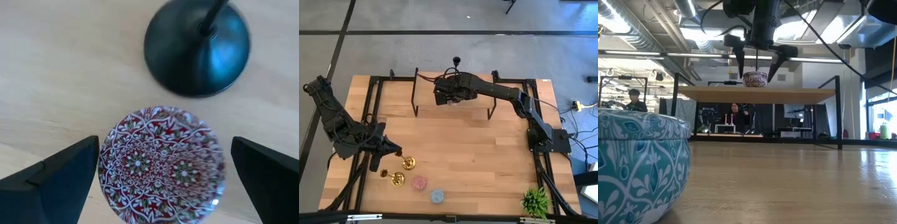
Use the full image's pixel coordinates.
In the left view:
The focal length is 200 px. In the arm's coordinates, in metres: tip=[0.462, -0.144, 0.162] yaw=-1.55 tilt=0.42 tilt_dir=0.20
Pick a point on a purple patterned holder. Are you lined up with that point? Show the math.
Purple patterned holder: at (162, 168)
Spot straight below the gripper: (168, 146)
Offset right in the image: about -0.003 m
Offset up in the image: about -0.010 m
Image right, in the arm's axes = (cos(yaw), sin(yaw)) = (cos(-1.55), sin(-1.55)) = (0.021, -1.000)
Image up, in the arm's axes = (-sin(yaw), cos(yaw)) = (1.000, 0.021)
Move = offset right * image right + offset up * image up = -0.003 * (0.021, -1.000) + (-0.010) * (1.000, 0.021) = (-0.010, 0.003) m
Goal = tip + move = (0.462, -0.144) + (-0.010, 0.003) = (0.452, -0.141) m
Distance to move = sqrt((-0.010)^2 + 0.003^2) = 0.010 m
Lined up (within 0.02 m)? 0.010 < 0.02, so yes
